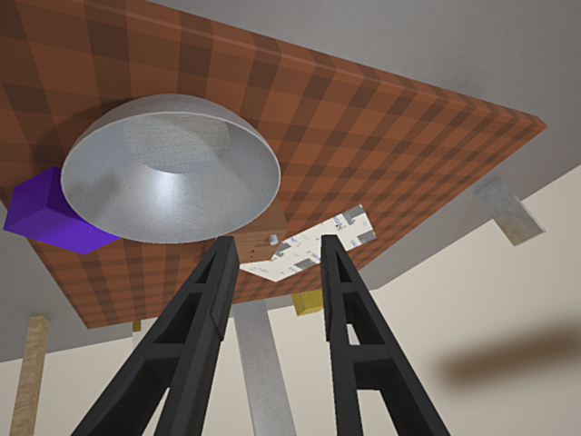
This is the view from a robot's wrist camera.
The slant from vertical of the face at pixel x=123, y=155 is 37 deg.
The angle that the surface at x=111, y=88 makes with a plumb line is 90 deg.
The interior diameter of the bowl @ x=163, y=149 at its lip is 172 millimetres.
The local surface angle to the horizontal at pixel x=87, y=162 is 62 deg.
